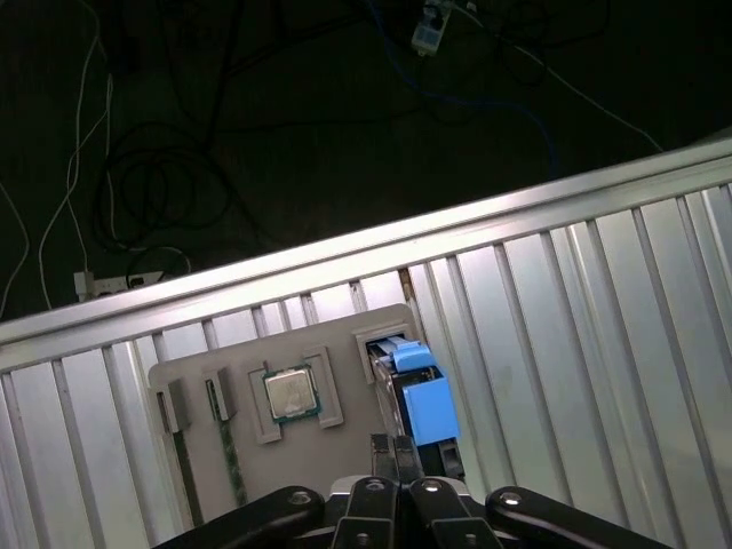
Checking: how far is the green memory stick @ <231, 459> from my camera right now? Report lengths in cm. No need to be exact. About 33 centimetres from the camera.
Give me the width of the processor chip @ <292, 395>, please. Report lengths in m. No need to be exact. I'd estimate 0.04 metres.
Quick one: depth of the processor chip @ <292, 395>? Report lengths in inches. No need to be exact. Estimated at 13 inches.
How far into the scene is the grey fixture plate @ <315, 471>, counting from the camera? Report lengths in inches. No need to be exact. It's about 13 inches away.
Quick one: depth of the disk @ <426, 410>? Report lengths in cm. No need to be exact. It's about 20 centimetres away.
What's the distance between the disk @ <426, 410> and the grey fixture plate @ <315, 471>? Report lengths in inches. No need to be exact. It comes to 7 inches.
